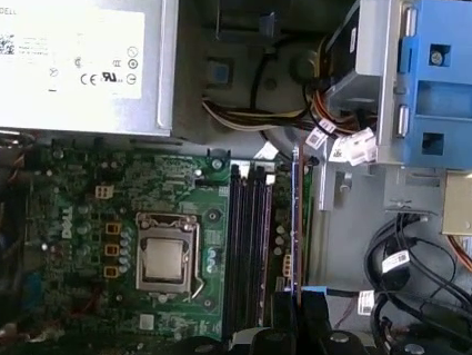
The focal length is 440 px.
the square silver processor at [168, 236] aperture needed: 5 centimetres
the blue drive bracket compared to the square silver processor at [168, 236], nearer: the blue drive bracket
